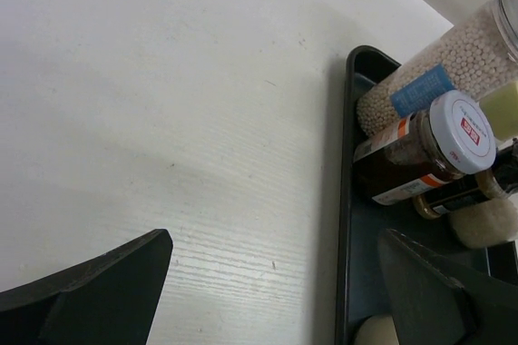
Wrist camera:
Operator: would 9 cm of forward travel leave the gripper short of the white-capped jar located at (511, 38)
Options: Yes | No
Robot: Yes
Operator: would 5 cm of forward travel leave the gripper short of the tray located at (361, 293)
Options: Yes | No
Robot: No
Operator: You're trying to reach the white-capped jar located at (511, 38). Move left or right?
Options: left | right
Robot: right
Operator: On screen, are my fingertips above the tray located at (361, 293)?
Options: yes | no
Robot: yes
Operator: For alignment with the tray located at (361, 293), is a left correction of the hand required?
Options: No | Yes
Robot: No
